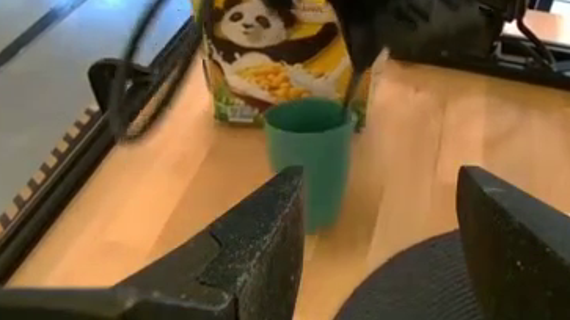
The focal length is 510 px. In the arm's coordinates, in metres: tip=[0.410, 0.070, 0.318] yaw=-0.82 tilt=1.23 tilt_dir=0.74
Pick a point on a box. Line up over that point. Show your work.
Box: pixel (274, 54)
Spot straight below the gripper: below the picture
Error right in the picture: about -0.062 m
Error up in the picture: about 0.349 m
Picture right, in the arm's axes = (cos(yaw), sin(yaw)) = (cos(-0.82), sin(-0.82)) = (0.682, -0.731)
Picture up, in the arm's axes = (-sin(yaw), cos(yaw)) = (0.731, 0.682)
Move = error right * picture right + error up * picture up = -0.062 * (0.682, -0.731) + 0.349 * (0.731, 0.682) = (0.213, 0.283) m
Goal = tip + move = (0.410, 0.070) + (0.213, 0.283) = (0.623, 0.353) m
Length of the move = sqrt(0.213^2 + 0.283^2) = 0.354 m
Lined up before moving (within 0.02 m)? 0.354 >= 0.02, so no
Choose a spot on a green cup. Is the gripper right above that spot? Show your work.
Green cup: pixel (291, 120)
Spot straight below the gripper: below the picture
Error right in the picture: about -0.040 m
Error up in the picture: about 0.270 m
Picture right, in the arm's axes = (cos(yaw), sin(yaw)) = (cos(-0.82), sin(-0.82)) = (0.682, -0.731)
Picture up, in the arm's axes = (-sin(yaw), cos(yaw)) = (0.731, 0.682)
Move = error right * picture right + error up * picture up = -0.040 * (0.682, -0.731) + 0.270 * (0.731, 0.682) = (0.170, 0.213) m
Goal = tip + move = (0.410, 0.070) + (0.170, 0.213) = (0.580, 0.283) m
Length of the move = sqrt(0.170^2 + 0.213^2) = 0.273 m
Lined up (within 0.02 m)? 0.273 >= 0.02, so no
